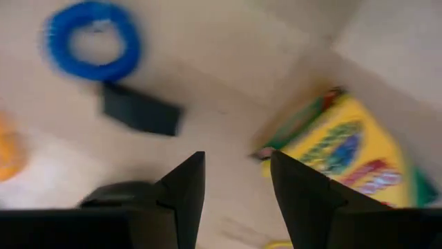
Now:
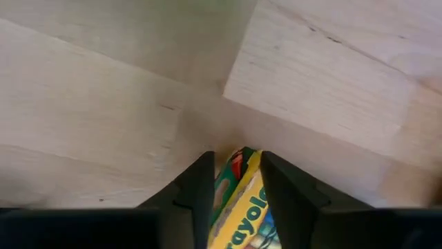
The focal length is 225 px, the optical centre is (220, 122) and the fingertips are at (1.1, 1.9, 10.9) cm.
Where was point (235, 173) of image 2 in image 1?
[323, 105]
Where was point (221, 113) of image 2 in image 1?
[327, 62]
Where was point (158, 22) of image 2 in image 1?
out of view
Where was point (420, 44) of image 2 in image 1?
out of view
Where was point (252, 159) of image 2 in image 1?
[340, 100]
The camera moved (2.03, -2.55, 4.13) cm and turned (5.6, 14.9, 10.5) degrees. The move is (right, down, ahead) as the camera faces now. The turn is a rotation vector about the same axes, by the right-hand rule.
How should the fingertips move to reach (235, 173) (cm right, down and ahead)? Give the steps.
In image 1: (323, 105)
Lens distortion: small
Corrected for the turn = (323, 105) rotated by (-5.6, -14.9, -10.5) degrees = (256, 116)
Shift in y = 116 − 173 = -57 px
Pixels from centre = 116 − 122 = -6 px
Depth = (focal length × move down − pixels from centre × move ahead) / shift = (225 × (-2.55) − (-6) × 4.13) / (-57) = (-573.75 − (-24.78)) / (-57) = -548.97 / (-57) = 9.6 cm
Right of the camera = (x − centre x) × depth / focal length = (235 − 220) × 9.6 / 225 = 0.6 cm
Down from the camera = (y − centre y) × depth / focal length = (173 − 122) × 9.6 / 225 = 2.2 cm
Offset = (right, down, depth) − fingertips = (0.6, 2.2, 9.6) − (1.1, 1.9, 10.9) = (-0.5, 0.3, -1.3) cm
Between the fingers? yes
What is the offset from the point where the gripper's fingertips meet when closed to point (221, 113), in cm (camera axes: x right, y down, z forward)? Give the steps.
In image 1: (327, 62)
Lens distortion: small
Corrected for the turn = (327, 62) rotated by (-5.6, -14.9, -10.5) degrees = (251, 77)
Shift in y = 77 − 113 = -36 px
Pixels from centre = 77 − 122 = -45 px
Depth = (focal length × move down − pixels from centre × move ahead) / shift = (225 × (-2.55) − (-45) × 4.13) / (-36) = (-573.75 − (-185.85)) / (-36) = -387.9 / (-36) = 10.8 cm
Right of the camera = (x − centre x) × depth / focal length = (221 − 220) × 10.8 / 225 = 0.0 cm
Down from the camera = (y − centre y) × depth / focal length = (113 − 122) × 10.8 / 225 = -0.4 cm
Offset = (right, down, depth) − fingertips = (0.0, -0.4, 10.8) − (1.1, 1.9, 10.9) = (-1.1, -2.3, -0.1) cm
Between the fingers? no
